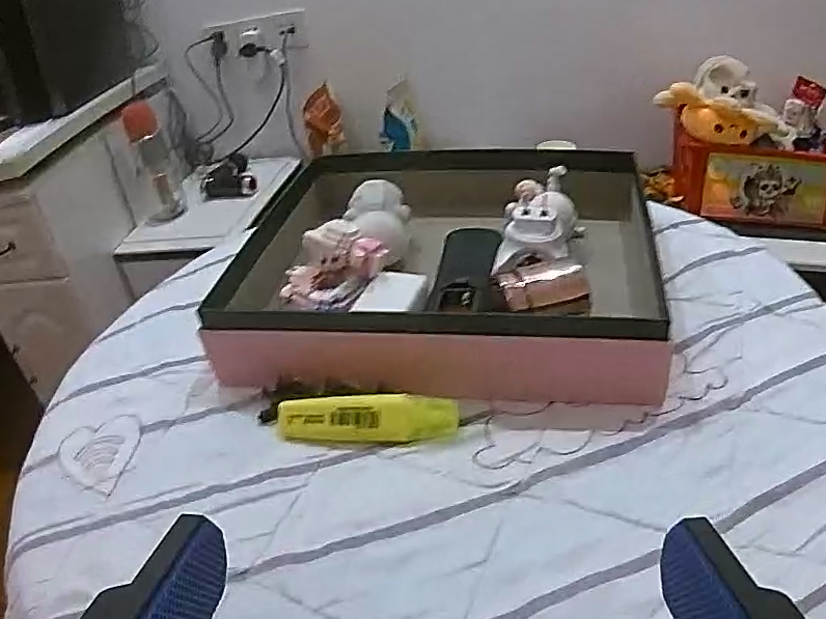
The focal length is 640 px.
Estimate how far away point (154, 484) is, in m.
0.34
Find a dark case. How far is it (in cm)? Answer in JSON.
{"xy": [465, 266], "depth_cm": 45.7}
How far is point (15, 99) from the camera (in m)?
1.03
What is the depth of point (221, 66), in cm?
129.4
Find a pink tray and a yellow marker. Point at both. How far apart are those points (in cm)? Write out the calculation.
Pink tray: pixel (442, 362), depth ≈ 36.4 cm
Yellow marker: pixel (369, 420), depth ≈ 35.4 cm
Offset across the image ≈ 5.2 cm
Depth offset = 36.4 - 35.4 = 1.0 cm
Straight-line distance = sqrt(offset across the image^2 + depth offset^2) = sqrt(5.2^2 + 1.0^2) = 5.3 cm
